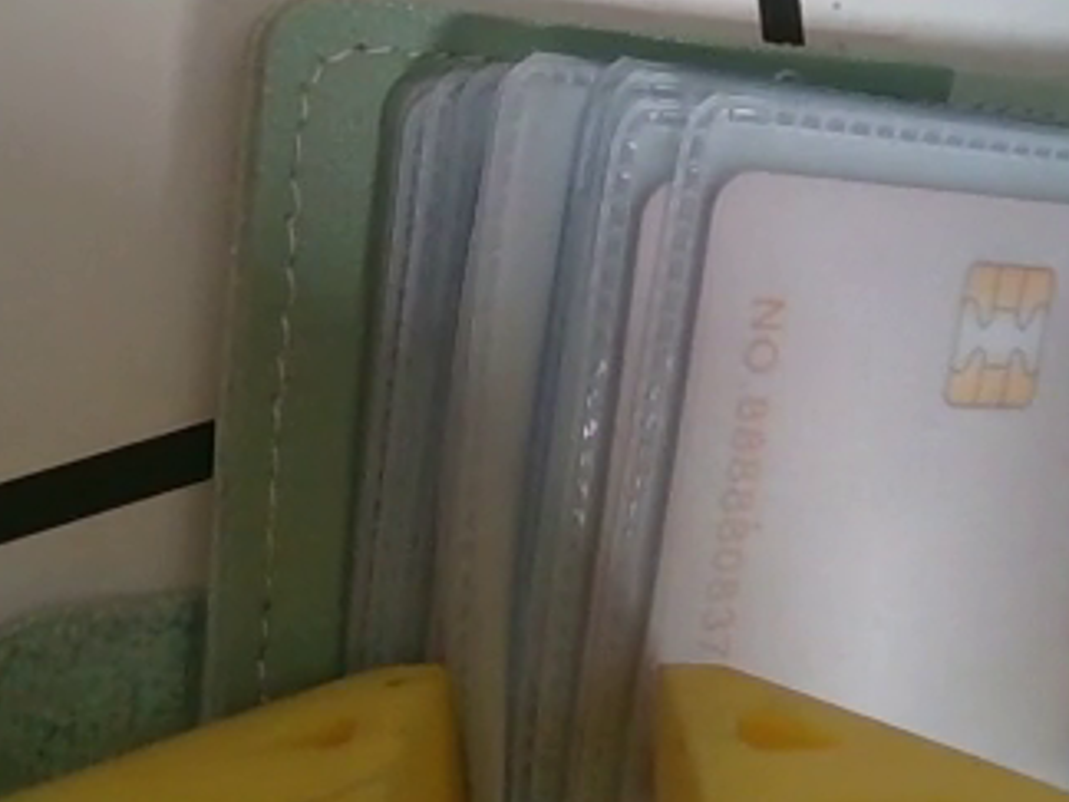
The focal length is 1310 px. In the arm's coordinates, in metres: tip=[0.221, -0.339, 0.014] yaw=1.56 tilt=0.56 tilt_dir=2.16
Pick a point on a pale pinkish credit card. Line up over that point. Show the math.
Pale pinkish credit card: pixel (925, 443)
Spot straight below the gripper: (544, 724)
Error right in the picture ≈ 0.030 m
Error up in the picture ≈ 0.018 m
Picture right, in the arm's axes = (cos(yaw), sin(yaw)) = (cos(1.56), sin(1.56)) = (0.011, 1.000)
Picture up, in the arm's axes = (-sin(yaw), cos(yaw)) = (-1.000, 0.011)
Move = error right * picture right + error up * picture up = 0.030 * (0.011, 1.000) + 0.018 * (-1.000, 0.011) = (-0.018, 0.030) m
Goal = tip + move = (0.221, -0.339) + (-0.018, 0.030) = (0.203, -0.309) m
Distance to move = sqrt((-0.018)^2 + 0.030^2) = 0.035 m
Lined up to begin with (within 0.02 m)? 0.035 >= 0.02, so no
